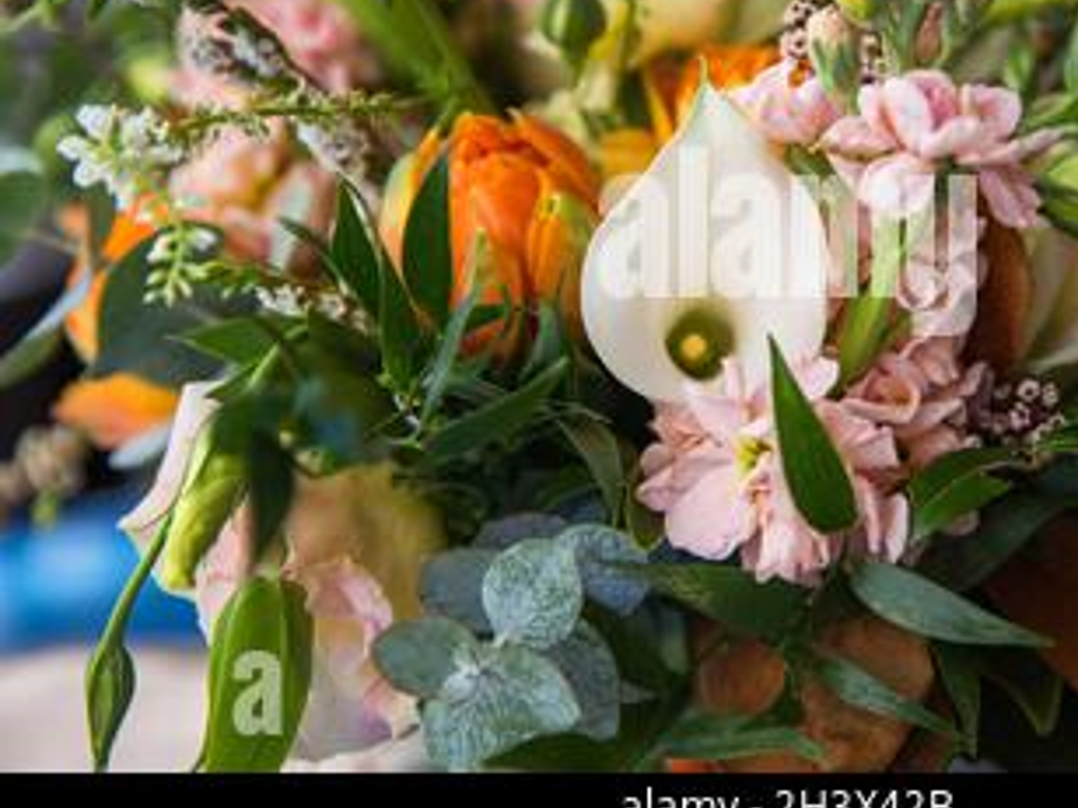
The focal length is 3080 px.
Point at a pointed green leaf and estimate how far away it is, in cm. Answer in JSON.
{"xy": [810, 456], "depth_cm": 58.3}
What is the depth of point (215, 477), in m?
0.584
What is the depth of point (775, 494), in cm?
59.8
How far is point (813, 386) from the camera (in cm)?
59.1
